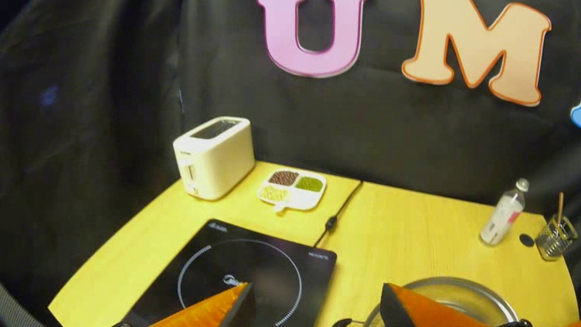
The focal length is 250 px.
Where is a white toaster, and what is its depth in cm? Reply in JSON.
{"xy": [213, 157], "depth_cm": 52.4}
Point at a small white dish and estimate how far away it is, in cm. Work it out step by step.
Pixel: (292, 189)
Edges: (259, 190), (324, 190)
Size in the image = 324 - 259 = 65 px
Actual size: about 16.9 cm
Depth = focal length * actual size / size in the image = 250 * 16.9 / 65 = 65.0 cm
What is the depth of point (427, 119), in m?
0.503
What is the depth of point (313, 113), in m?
0.596
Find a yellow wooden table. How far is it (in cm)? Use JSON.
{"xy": [410, 224], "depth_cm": 53.9}
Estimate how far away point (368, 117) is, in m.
0.553
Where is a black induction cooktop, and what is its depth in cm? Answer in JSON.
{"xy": [276, 290], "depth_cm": 33.5}
